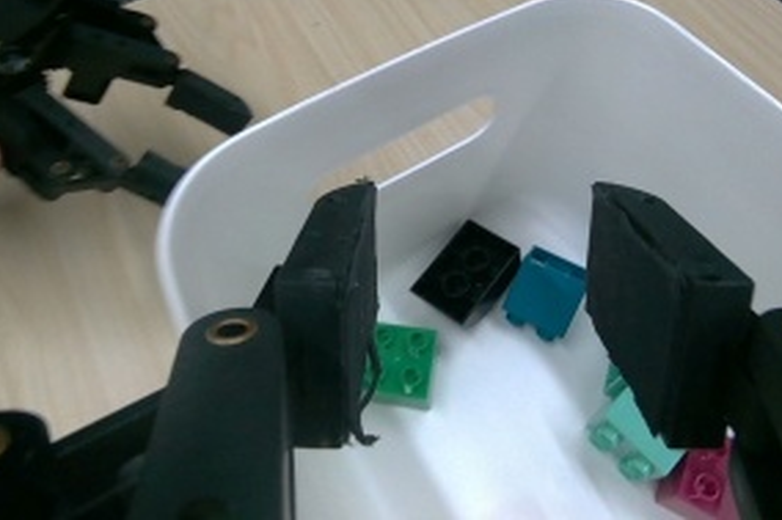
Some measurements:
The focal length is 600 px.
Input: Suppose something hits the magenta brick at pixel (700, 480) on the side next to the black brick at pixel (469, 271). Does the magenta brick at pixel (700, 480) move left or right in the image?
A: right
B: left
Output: A: right
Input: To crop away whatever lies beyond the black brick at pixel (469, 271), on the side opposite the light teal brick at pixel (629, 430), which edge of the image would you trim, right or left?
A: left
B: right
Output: A: left
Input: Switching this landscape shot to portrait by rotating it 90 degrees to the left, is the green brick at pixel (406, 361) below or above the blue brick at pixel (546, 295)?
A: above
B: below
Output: B: below
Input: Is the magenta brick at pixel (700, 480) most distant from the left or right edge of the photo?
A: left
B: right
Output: A: left
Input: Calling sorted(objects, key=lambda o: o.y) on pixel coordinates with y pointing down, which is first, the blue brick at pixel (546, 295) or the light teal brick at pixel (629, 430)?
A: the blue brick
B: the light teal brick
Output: A: the blue brick
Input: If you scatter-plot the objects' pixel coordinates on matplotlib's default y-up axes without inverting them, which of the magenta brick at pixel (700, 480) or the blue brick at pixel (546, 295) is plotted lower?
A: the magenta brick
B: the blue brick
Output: B: the blue brick
